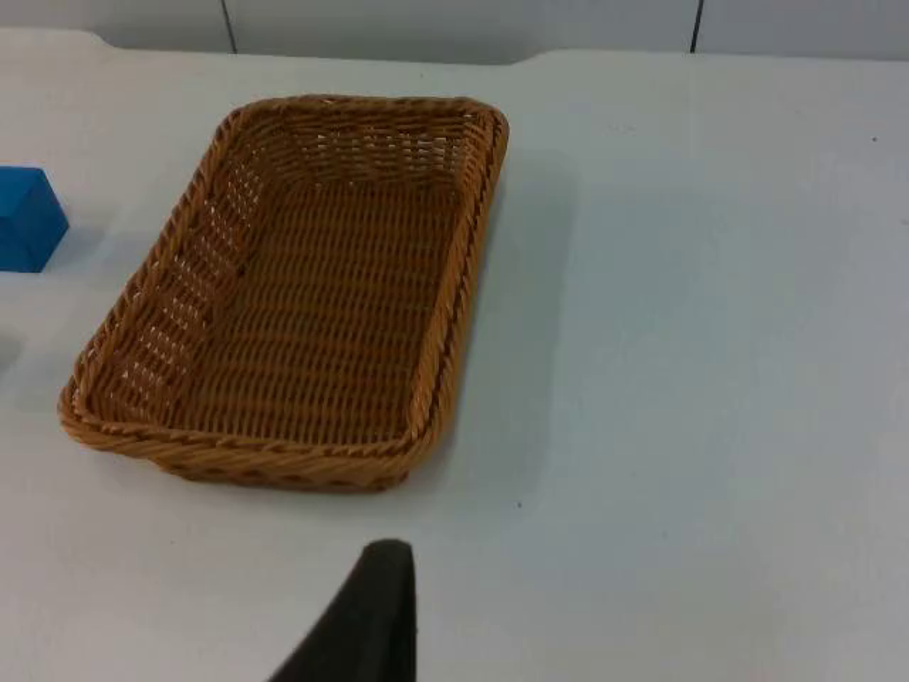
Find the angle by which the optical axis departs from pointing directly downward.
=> 42 degrees
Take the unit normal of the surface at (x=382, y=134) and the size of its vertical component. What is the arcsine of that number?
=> 16 degrees
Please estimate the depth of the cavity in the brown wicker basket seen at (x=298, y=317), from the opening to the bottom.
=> 52 mm
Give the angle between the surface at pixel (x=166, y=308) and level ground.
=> 70 degrees
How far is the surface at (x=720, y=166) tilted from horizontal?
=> 0 degrees
